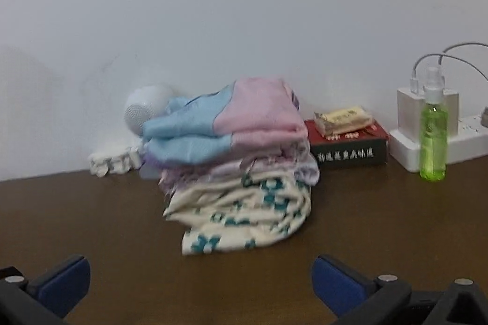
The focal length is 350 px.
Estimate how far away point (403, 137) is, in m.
0.379
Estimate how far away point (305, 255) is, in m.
0.290
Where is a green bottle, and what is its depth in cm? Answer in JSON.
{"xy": [432, 163], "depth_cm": 33.3}
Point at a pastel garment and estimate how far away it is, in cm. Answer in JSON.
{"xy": [255, 113], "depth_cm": 30.7}
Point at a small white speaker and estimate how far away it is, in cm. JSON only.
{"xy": [146, 102], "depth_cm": 48.4}
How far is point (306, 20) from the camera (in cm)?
43.5
